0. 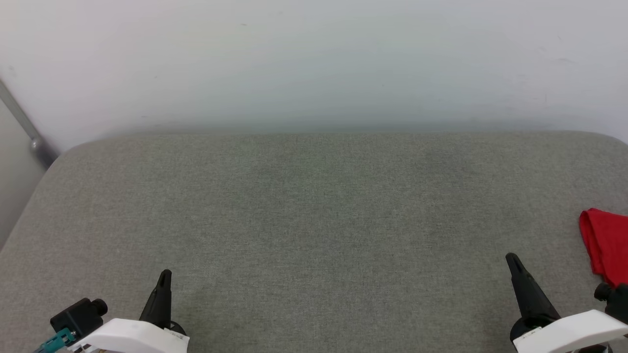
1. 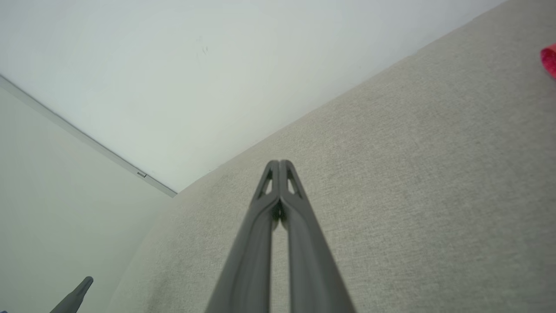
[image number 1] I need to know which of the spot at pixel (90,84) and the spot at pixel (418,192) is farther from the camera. the spot at pixel (90,84)
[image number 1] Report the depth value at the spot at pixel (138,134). 82.6 cm
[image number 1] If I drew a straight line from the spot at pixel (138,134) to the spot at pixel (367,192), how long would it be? 88.3 cm
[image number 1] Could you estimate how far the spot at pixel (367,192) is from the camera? 23.3 cm
